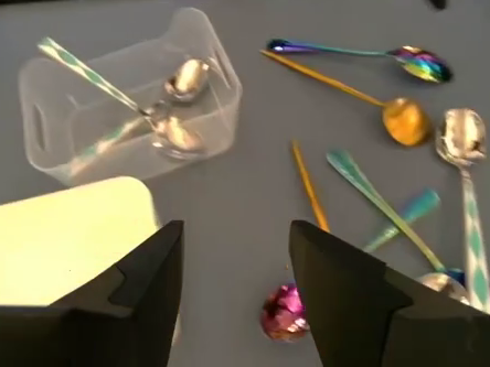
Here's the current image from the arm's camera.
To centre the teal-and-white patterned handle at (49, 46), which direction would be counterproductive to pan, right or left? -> right
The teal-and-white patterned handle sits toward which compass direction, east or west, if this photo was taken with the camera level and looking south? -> east
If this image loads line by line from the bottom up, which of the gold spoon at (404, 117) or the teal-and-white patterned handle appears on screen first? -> the gold spoon
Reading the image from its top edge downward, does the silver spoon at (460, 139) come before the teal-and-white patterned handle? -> no
